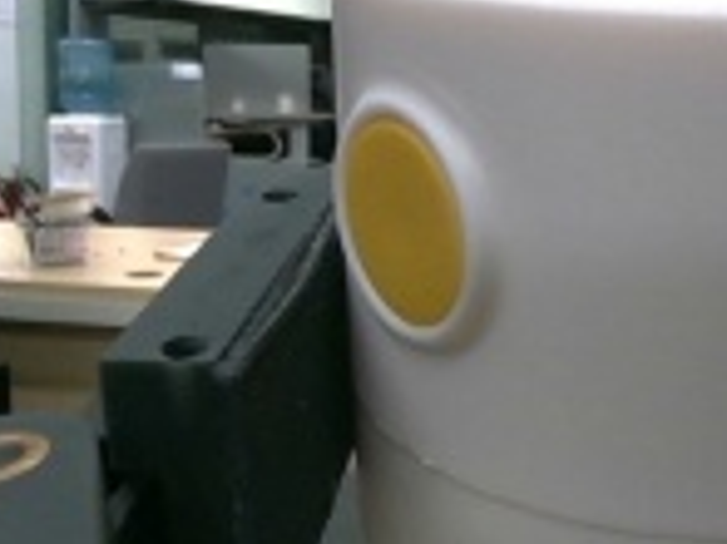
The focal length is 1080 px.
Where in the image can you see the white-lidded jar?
[724,314]

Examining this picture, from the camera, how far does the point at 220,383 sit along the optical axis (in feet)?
0.240

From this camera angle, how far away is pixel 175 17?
574.3cm

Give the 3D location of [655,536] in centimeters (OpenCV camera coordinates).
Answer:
(1.9, 1.7, 6.9)

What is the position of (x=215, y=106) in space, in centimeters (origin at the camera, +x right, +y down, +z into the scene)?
(-66.4, -77.6, 518.8)

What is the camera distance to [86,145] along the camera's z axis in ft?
15.897

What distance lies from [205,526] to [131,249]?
2.102 meters

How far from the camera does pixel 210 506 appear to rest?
7.7 cm

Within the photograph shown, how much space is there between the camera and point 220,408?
74mm

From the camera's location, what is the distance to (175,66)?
532.6 cm

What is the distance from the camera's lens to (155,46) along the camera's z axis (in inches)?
225.12

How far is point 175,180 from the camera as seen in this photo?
4067 mm
